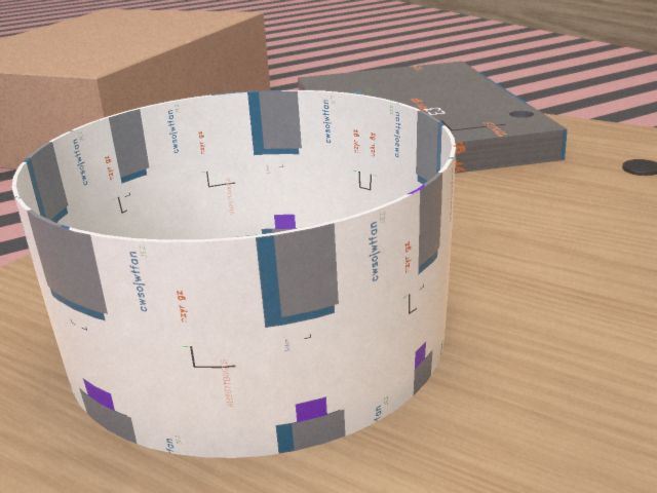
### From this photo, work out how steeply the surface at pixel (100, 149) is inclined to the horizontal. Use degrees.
approximately 88 deg

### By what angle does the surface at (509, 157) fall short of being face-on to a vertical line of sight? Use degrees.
approximately 90 deg

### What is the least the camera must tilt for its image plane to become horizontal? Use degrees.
approximately 64 deg

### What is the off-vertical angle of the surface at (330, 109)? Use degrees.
approximately 1 deg

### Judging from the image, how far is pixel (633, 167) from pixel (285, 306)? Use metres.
approximately 0.253 metres

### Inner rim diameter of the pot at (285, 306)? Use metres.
approximately 0.130 metres

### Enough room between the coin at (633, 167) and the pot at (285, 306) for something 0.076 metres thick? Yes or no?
yes

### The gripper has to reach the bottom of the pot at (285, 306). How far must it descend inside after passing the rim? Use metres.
approximately 0.059 metres

